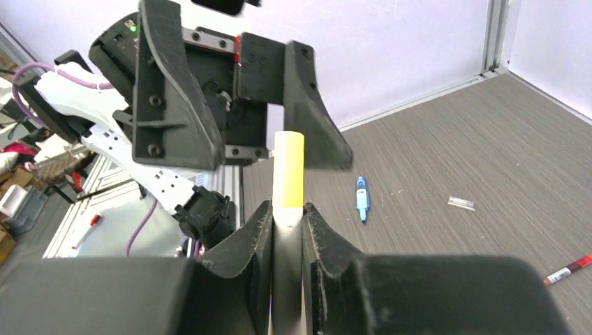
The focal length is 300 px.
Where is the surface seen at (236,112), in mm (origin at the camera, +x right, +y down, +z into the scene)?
(-42, -45, 228)

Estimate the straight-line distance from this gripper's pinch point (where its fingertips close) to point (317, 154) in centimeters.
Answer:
6.3

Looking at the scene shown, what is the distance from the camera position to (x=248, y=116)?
0.767 feet

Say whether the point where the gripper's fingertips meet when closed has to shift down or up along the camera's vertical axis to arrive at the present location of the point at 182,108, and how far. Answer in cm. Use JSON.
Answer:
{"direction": "up", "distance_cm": 5.2}

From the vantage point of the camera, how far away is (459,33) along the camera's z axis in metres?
0.75

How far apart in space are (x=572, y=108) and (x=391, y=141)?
13.90 inches

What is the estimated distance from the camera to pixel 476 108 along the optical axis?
0.69m

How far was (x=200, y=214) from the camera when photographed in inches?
21.52

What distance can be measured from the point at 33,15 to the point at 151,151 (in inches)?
26.27

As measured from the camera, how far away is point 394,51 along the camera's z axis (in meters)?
0.75

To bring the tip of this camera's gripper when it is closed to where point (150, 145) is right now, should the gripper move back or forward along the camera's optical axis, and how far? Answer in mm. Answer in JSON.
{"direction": "forward", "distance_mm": 27}

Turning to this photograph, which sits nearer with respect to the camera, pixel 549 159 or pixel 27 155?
pixel 549 159

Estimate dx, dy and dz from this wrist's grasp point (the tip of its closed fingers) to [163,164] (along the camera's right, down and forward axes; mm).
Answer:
(-71, -22, 23)

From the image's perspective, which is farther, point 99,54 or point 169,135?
point 99,54

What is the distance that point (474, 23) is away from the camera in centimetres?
73.4

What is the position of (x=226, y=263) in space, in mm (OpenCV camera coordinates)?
(-16, 23, 75)

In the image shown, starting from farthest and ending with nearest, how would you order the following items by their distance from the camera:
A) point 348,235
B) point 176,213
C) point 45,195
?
point 45,195 → point 348,235 → point 176,213

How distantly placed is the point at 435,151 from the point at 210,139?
60.8 centimetres

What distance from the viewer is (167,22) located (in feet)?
0.57

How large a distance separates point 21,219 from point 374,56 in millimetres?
3097

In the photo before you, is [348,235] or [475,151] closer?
[348,235]

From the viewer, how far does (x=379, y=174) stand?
2.121 ft

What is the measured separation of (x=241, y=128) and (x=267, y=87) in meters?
0.04

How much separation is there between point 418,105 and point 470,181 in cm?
27.5

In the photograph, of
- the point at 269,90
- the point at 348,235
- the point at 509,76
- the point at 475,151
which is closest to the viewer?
the point at 269,90

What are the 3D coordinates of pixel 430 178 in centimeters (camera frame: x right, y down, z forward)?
(27.3, 1.4, 59.5)

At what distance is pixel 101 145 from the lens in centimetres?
47.9
